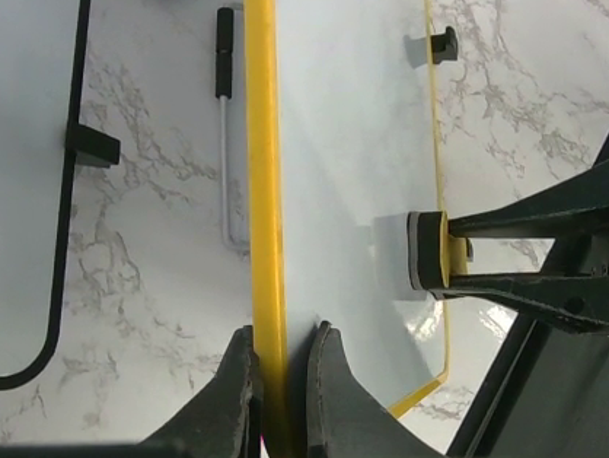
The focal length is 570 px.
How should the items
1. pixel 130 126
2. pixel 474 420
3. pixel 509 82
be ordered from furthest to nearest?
pixel 509 82 → pixel 474 420 → pixel 130 126

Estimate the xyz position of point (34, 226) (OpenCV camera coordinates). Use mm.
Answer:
(-117, -1, 245)

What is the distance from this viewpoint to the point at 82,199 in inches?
11.90

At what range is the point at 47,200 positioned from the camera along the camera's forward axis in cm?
25.3

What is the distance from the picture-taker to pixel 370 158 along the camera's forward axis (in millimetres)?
230

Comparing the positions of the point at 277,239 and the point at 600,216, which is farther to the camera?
the point at 600,216

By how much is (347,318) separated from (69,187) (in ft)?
0.512

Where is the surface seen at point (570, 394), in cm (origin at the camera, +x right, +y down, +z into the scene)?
(20.8, 12.9, 44.0)

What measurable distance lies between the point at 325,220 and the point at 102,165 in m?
0.164

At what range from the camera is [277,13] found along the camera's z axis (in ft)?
0.495

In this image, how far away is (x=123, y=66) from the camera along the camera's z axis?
1.065 ft

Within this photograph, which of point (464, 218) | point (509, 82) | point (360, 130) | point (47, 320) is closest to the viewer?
point (360, 130)

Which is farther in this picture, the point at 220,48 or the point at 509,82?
the point at 509,82

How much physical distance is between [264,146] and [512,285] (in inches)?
6.17

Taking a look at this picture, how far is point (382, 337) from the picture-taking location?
222 mm

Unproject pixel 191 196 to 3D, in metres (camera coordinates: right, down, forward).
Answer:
(-0.065, -0.019, 0.330)

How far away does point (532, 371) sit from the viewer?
428mm

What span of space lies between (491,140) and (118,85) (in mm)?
280

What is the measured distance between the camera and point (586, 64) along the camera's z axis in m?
0.520

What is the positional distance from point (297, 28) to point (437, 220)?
139 mm

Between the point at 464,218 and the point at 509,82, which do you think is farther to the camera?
the point at 509,82

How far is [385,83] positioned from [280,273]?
0.153 m

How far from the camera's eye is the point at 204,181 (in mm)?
336
